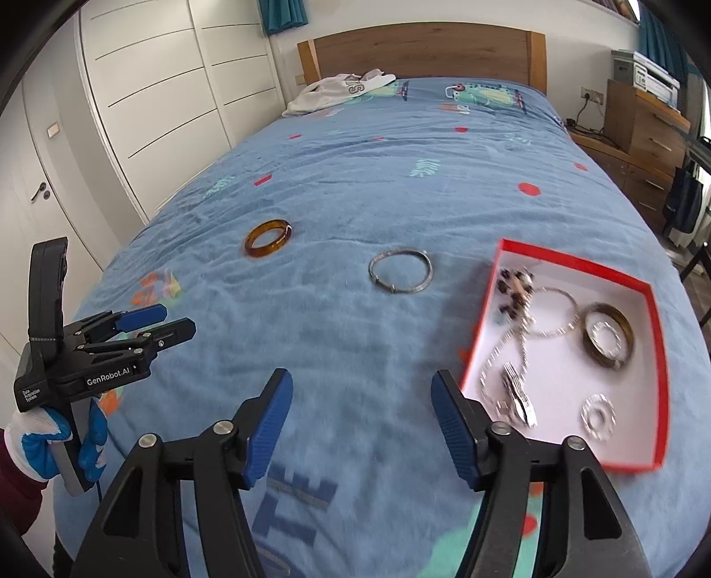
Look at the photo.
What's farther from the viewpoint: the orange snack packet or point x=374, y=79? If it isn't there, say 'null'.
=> null
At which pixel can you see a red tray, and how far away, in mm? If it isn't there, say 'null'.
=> x=555, y=363, 201 millimetres
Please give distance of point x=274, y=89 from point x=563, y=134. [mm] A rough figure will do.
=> around 1874 millimetres
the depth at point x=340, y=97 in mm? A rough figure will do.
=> around 1096 millimetres
